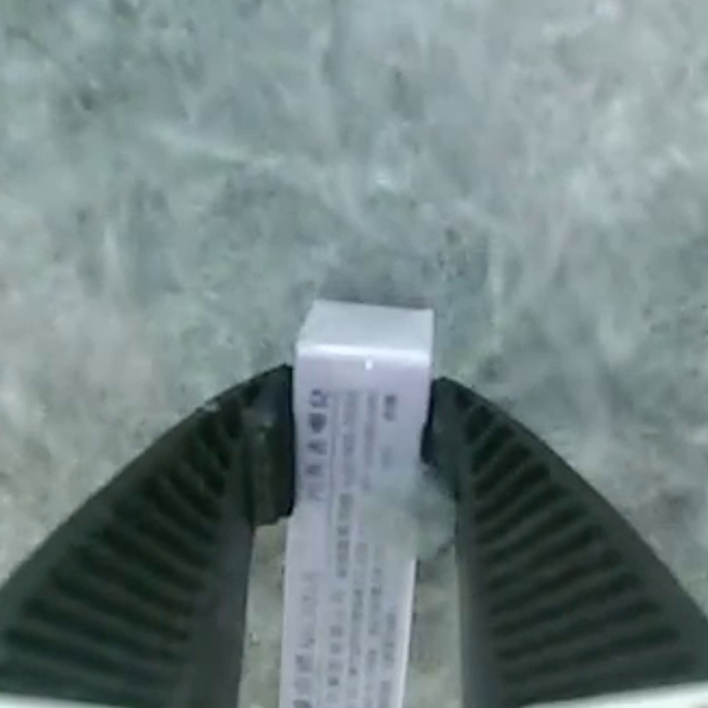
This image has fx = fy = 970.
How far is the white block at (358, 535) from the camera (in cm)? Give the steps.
True size: about 1.6 cm
Edges: (288, 533), (415, 538)
Size in the image = sqrt((415 - 288)^2 + (538 - 533)^2) = 127 px
Distance from the camera = focal length * true size / size in the image = 970 * 1.6 / 127 = 12.2 cm
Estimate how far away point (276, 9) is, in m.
0.122
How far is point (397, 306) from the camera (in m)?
0.131
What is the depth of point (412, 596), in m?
0.126
